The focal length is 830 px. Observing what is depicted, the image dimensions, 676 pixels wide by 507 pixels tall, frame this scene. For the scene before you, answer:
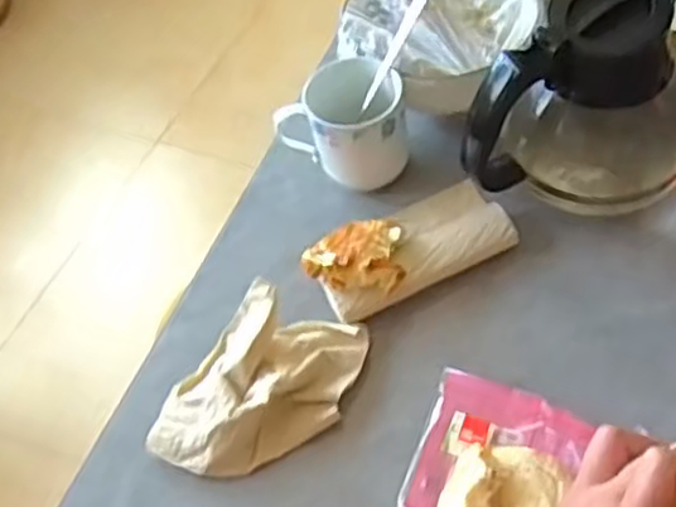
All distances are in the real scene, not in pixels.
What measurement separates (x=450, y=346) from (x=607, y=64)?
0.237 m

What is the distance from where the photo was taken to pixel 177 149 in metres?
1.622

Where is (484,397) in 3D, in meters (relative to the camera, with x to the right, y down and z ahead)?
(0.105, 0.100, 0.577)

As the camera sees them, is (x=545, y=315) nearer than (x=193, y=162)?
Yes

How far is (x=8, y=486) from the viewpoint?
1.260 metres

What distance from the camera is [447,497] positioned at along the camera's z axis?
0.536 meters

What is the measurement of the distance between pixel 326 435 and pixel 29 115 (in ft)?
4.476

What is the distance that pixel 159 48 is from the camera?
178.9cm

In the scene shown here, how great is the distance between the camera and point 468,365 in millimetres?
611

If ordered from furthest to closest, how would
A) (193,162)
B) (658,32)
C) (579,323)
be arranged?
1. (193,162)
2. (579,323)
3. (658,32)

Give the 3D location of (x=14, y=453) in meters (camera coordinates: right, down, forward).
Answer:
(-0.464, 0.288, 1.291)

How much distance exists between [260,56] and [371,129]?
1114mm

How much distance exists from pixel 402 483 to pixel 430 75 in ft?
1.040

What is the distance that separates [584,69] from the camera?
57.9 centimetres

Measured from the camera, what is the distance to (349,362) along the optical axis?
609 mm

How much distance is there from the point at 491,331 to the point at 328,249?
0.140 meters

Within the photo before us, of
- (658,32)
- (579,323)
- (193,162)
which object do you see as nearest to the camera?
(658,32)

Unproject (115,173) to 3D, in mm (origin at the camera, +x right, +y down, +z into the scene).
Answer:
(-410, -155, 1607)

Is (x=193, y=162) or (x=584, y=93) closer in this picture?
(x=584, y=93)

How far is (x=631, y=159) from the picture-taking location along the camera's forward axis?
619 mm

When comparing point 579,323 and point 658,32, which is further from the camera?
point 579,323

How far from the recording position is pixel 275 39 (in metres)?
1.724

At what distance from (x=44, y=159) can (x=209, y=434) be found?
4.016 feet
